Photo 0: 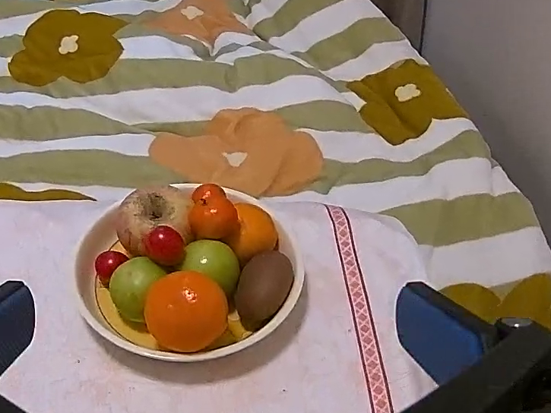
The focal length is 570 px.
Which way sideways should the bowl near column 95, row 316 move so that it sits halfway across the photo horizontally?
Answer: Right
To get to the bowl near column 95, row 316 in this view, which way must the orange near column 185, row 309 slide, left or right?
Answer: Left
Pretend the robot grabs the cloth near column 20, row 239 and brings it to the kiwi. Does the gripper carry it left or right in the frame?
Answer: Right
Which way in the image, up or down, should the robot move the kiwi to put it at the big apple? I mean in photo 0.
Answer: Up
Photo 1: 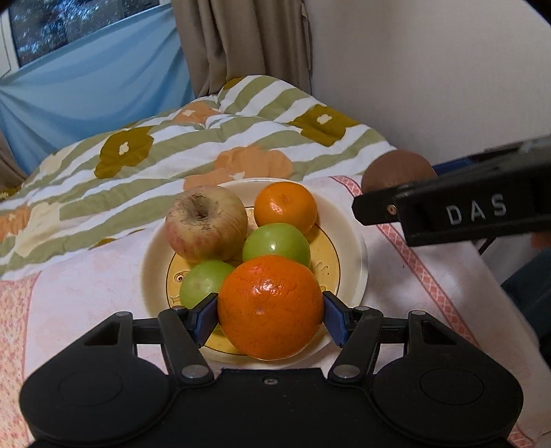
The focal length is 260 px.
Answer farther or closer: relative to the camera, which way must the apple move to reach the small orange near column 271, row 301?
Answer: Closer
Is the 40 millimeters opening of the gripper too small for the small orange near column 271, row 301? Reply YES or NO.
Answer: YES
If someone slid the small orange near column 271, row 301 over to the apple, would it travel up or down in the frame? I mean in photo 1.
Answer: Up
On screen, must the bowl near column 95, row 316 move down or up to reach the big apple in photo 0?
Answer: Up
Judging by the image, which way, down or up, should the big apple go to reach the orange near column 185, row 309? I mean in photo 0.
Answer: Down
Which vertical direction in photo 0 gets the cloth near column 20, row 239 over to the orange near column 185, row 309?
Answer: Down
